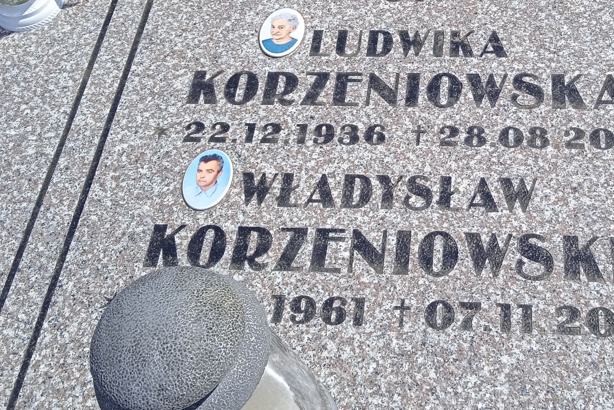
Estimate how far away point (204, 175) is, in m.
0.98
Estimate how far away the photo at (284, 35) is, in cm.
111.4
